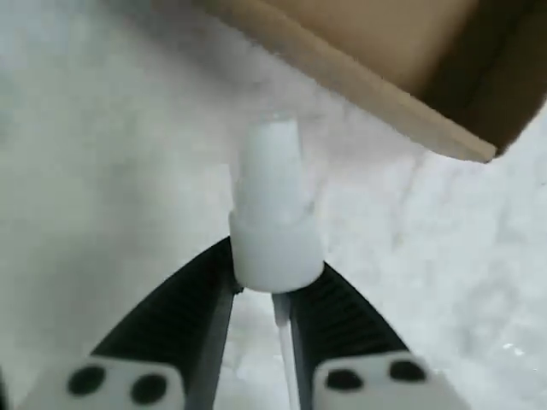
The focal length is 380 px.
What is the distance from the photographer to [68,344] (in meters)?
0.200

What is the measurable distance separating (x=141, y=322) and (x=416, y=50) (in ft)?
0.521

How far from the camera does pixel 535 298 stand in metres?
0.190

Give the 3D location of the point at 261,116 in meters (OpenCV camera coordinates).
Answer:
(-0.010, -0.041, 0.180)

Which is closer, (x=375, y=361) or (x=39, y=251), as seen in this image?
(x=375, y=361)

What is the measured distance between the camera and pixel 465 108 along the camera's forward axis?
176 millimetres

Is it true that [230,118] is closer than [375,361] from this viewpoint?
No

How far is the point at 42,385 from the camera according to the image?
69 mm

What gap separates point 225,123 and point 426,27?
0.100 m

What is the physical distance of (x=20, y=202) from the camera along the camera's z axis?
0.188 m

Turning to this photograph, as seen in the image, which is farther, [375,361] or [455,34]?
[455,34]

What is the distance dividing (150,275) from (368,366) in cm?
14.3

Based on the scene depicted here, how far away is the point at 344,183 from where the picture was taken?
0.184 metres

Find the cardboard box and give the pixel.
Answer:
[410,95]

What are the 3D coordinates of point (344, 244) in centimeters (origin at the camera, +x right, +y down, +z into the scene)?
(3.0, 1.9, 18.9)

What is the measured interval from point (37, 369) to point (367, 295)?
0.177 meters

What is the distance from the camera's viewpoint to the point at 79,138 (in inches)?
7.18

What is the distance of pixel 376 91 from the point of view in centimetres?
12.9
